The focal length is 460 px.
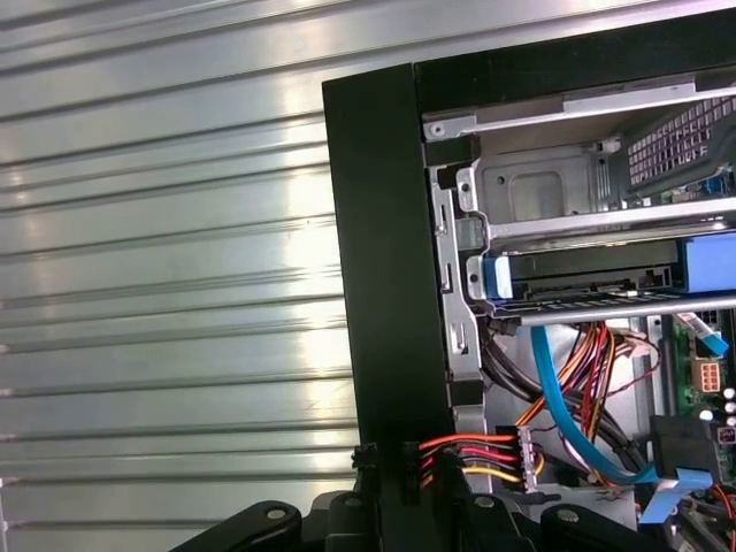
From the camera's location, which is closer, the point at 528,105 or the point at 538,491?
the point at 528,105

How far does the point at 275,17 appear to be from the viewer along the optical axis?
1.159 ft

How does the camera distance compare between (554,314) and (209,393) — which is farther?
(209,393)

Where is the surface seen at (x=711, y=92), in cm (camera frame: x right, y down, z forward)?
(12.0, -6.6, 15.7)

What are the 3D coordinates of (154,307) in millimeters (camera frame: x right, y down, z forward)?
(-178, 22, 377)

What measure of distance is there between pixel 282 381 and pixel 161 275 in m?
0.133

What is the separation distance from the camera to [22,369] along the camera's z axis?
1.310 feet

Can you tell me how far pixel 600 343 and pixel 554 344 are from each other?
6.0cm

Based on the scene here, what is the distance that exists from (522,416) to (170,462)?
0.961 feet

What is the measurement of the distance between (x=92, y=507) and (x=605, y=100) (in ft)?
1.583

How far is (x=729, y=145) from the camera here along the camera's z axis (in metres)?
0.197

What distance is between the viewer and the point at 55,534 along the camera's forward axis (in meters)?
0.403

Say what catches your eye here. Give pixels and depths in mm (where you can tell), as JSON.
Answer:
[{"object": "small black power connector", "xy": [408, 461], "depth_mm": 166}, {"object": "blue data cable", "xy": [551, 397]}]

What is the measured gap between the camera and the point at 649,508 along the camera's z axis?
0.449 feet

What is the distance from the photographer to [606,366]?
25.6 centimetres

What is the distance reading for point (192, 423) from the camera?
37.7 centimetres

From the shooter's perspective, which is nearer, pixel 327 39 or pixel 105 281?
pixel 327 39

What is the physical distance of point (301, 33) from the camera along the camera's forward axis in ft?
1.151
